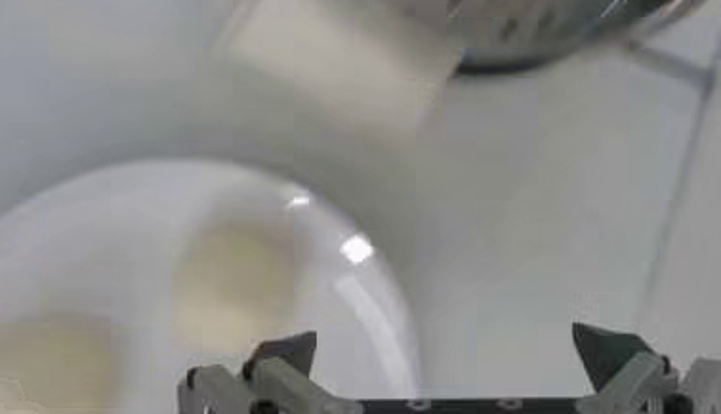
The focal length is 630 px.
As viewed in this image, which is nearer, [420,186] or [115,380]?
[115,380]

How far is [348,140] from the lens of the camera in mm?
451

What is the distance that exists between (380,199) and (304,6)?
0.774 ft

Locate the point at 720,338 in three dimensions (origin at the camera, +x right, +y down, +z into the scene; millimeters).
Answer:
(306, 112, 507)

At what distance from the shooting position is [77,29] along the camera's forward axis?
1.309 ft

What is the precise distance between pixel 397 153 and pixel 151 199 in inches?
6.73

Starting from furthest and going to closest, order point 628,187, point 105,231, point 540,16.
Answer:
point 628,187, point 105,231, point 540,16

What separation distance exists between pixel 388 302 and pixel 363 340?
0.112 feet

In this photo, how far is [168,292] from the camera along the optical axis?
1.375ft

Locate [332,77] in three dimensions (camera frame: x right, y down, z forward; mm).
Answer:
(-10, -51, 250)

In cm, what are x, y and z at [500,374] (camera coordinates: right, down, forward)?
(11.3, 13.4, 49.7)

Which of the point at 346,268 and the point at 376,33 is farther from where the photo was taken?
the point at 346,268

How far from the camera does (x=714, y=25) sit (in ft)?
1.763

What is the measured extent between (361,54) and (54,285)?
0.856 ft

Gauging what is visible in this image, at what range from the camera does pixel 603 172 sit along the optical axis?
0.513 m

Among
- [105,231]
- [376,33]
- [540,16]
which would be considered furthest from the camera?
[105,231]

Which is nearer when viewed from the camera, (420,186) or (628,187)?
(420,186)

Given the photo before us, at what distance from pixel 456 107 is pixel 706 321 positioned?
284 mm

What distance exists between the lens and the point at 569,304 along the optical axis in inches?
20.13

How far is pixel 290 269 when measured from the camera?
43.7 centimetres

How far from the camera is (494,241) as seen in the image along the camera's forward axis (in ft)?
1.603

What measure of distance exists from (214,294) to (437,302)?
16.3 cm

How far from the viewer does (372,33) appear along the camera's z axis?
244mm
